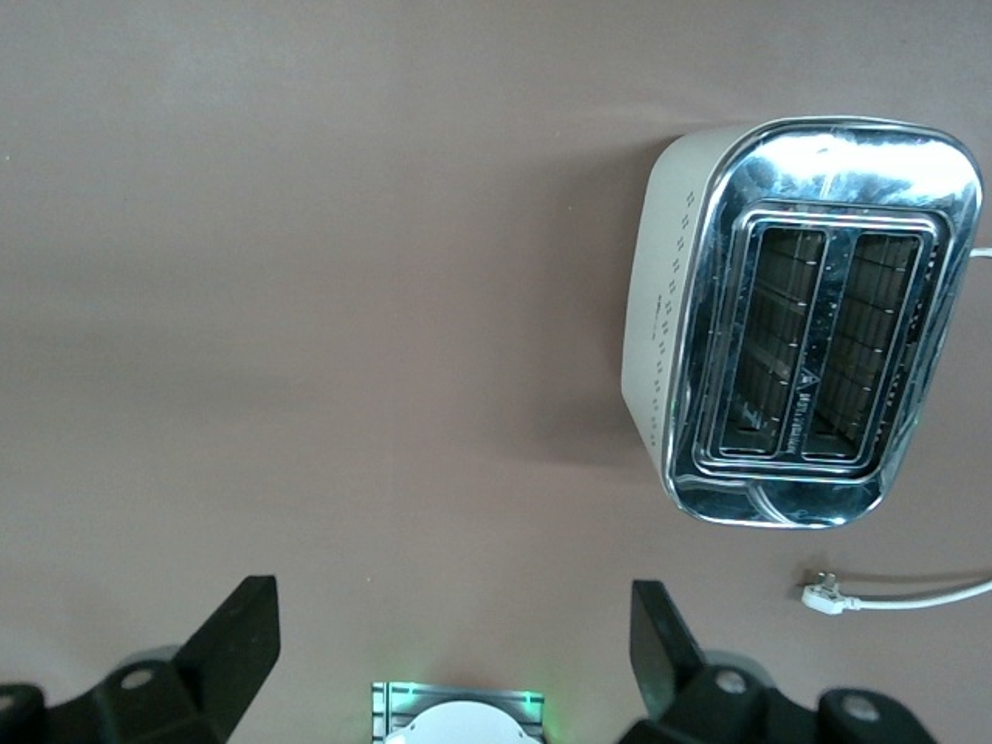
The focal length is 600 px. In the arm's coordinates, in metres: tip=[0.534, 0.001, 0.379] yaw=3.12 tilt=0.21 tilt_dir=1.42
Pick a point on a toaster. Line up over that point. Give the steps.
Toaster: at (806, 316)
Where the gripper would land: (494, 304)
Offset right in the picture ≈ 0.184 m
Offset up in the picture ≈ 0.028 m
Picture right, in the arm's axes = (cos(yaw), sin(yaw)) = (cos(3.12), sin(3.12)) = (-1.000, 0.022)
Picture up, in the arm's axes = (-sin(yaw), cos(yaw)) = (-0.022, -1.000)
Move = offset right × picture right + offset up × picture up = 0.184 × (-1.000, 0.022) + 0.028 × (-0.022, -1.000) = (-0.185, -0.024) m
New position = tip + move = (0.534, 0.001) + (-0.185, -0.024) = (0.349, -0.023) m
Length of the move = √((-0.185)² + (-0.024)²) = 0.187 m
Lined up to begin with (within 0.02 m)? 0.187 ≥ 0.02, so no
